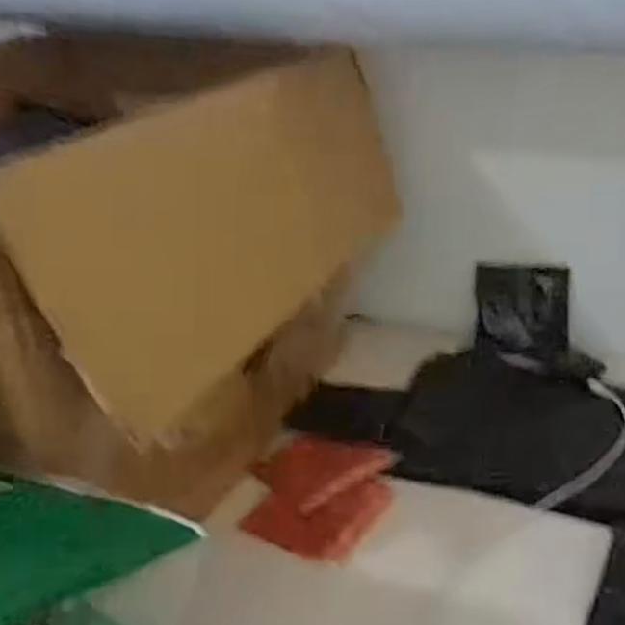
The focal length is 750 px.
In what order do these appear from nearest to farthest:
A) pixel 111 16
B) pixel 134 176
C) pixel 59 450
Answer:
pixel 59 450 → pixel 134 176 → pixel 111 16

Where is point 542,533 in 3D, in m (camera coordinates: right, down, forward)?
(0.222, 0.214, 0.698)

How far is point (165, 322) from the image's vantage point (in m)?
0.750

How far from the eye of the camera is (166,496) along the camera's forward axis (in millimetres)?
748

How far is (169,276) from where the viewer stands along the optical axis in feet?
2.464

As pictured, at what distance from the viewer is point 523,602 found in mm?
637

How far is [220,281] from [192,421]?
144 millimetres

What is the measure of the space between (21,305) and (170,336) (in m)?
0.216

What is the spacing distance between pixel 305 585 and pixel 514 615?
0.652ft

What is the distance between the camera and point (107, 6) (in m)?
1.615

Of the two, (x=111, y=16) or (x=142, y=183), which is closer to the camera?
(x=142, y=183)

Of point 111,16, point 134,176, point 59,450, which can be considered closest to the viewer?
point 59,450

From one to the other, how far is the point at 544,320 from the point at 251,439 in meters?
0.432

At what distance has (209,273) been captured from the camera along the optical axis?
2.509 ft

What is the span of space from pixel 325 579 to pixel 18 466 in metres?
0.301

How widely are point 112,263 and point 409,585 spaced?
41.4 cm

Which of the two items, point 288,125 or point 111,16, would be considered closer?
point 288,125

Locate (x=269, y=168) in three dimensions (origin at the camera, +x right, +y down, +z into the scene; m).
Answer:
(-0.043, -0.147, 0.771)

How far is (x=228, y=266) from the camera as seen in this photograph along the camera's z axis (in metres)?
0.770

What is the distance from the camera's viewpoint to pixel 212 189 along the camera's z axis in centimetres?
75.7

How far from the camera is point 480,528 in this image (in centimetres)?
70.1

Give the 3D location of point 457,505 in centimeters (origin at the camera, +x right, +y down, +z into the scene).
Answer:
(14.5, 19.3, 73.0)
